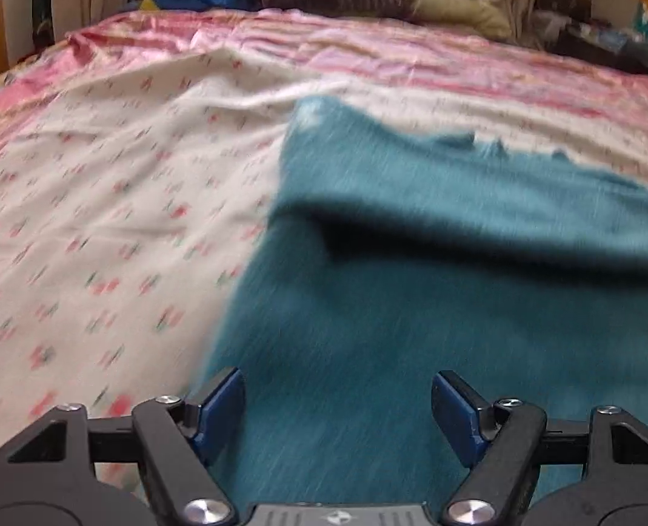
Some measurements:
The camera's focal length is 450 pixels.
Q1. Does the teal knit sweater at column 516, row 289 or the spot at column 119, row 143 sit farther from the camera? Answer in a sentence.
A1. Of the pair the teal knit sweater at column 516, row 289 and the spot at column 119, row 143, the one farther out is the spot at column 119, row 143.

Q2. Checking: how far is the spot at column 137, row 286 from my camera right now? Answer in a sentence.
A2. The camera's distance to the spot at column 137, row 286 comes out to 22.1cm.

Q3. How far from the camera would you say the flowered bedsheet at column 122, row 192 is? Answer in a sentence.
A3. From the viewpoint of this photo, the flowered bedsheet at column 122, row 192 is 29.4cm away.

